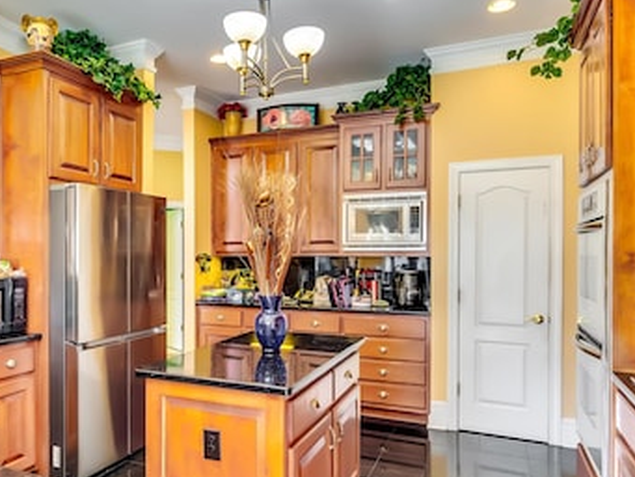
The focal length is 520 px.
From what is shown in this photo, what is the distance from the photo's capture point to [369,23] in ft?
12.2

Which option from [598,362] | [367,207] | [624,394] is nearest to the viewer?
[624,394]

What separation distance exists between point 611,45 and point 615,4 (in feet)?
0.50

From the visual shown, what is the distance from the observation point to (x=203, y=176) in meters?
5.06

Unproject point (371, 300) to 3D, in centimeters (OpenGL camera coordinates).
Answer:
(43, -55, -461)

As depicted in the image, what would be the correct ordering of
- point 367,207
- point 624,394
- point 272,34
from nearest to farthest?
point 624,394
point 272,34
point 367,207

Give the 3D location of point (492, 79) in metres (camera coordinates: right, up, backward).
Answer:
(1.27, 1.19, -4.25)

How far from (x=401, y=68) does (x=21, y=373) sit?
359 centimetres

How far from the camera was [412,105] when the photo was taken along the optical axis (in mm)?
4350

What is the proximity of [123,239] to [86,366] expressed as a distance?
0.84 metres

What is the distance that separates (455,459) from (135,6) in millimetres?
3613

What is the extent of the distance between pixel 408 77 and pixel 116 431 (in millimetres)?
3434

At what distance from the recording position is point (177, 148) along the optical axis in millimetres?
7205

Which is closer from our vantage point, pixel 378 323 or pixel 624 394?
pixel 624 394

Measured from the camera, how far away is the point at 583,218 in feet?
9.10

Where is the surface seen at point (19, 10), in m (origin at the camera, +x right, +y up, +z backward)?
(-1.91, 1.45, -3.15)

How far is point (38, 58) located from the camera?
2939mm

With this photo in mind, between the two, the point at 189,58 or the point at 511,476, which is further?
the point at 189,58

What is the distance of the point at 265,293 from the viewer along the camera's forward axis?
7.46 ft

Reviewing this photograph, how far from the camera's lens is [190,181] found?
4.94m

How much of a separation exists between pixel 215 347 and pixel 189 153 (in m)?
2.95

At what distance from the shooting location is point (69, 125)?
10.2 feet

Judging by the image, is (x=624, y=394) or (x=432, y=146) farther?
(x=432, y=146)
